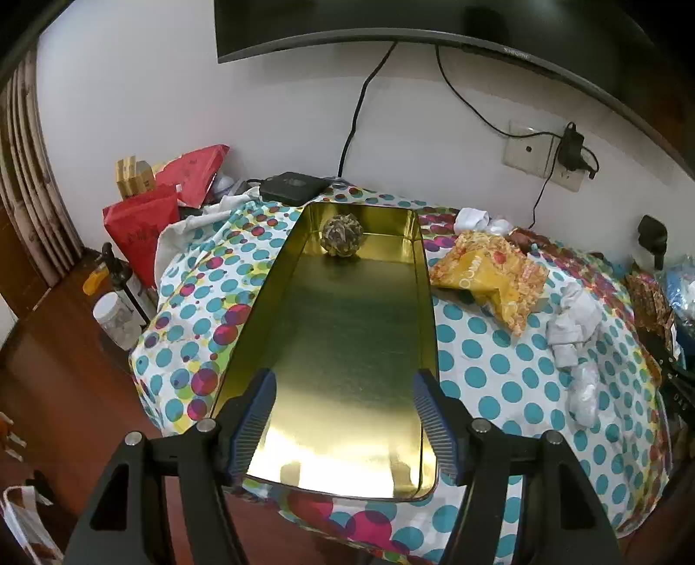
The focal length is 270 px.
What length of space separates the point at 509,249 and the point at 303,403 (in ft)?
0.961

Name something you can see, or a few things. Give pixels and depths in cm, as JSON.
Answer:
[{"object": "gold tin", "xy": [348, 348], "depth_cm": 25.7}, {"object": "dotted cloth", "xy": [491, 361], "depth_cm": 24.2}]

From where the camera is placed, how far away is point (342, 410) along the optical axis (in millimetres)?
214

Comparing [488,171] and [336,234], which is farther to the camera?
[488,171]

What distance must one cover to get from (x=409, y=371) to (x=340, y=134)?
1.458 feet

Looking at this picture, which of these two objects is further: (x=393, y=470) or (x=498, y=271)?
(x=498, y=271)

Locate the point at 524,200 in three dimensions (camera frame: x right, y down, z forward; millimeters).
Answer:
(344, -189, 396)

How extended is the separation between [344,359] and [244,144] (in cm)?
54.7

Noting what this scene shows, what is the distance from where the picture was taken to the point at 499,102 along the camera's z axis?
0.966 feet

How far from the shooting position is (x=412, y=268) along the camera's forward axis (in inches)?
13.21

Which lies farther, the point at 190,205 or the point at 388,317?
the point at 190,205

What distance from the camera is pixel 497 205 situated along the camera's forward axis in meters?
0.429

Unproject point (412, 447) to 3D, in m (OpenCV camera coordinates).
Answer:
(0.056, 0.120, 0.188)

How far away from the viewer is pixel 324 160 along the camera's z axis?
49.8 cm

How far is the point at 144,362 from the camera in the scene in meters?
0.240

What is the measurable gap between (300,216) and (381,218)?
0.375 feet

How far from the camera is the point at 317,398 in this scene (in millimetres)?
221

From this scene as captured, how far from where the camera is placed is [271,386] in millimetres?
107
